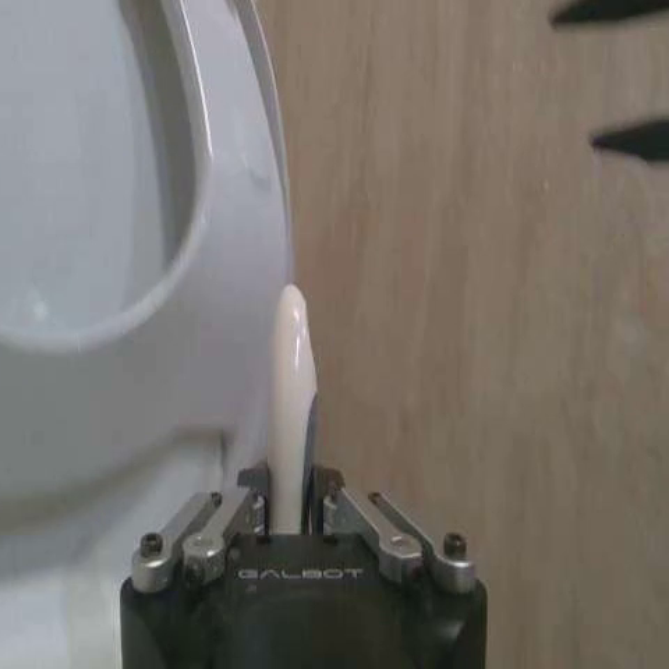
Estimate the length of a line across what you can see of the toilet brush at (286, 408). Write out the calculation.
Real size ≈ 1.9 cm
Opposite edges: (270, 408), (314, 410)
Apparent size = √((314 − 270)² + (410 − 408)²) = 44 px
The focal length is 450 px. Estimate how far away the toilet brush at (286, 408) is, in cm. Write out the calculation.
Distance from the camera = focal length × real size ÷ apparent size = 450 × 1.9 ÷ 44 = 19.4 cm
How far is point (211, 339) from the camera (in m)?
0.302
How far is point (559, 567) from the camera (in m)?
0.480
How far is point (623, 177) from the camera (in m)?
0.480
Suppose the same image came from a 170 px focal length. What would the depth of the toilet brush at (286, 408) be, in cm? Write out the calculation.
Distance from the camera = focal length × real size ÷ apparent size = 170 × 1.9 ÷ 44 = 7.3 cm
